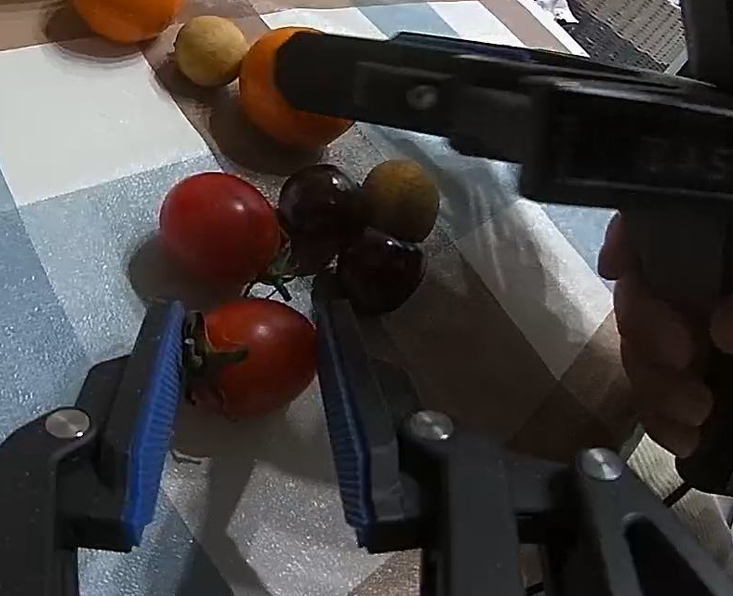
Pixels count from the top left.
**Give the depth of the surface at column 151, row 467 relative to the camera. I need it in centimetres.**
8.2 centimetres

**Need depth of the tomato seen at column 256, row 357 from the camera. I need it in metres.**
0.121 metres

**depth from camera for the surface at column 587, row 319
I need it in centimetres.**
22.6 centimetres

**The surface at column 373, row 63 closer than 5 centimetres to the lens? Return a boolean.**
false

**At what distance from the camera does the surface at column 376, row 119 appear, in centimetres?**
11.7 centimetres

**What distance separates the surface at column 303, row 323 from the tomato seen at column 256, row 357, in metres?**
0.016 metres

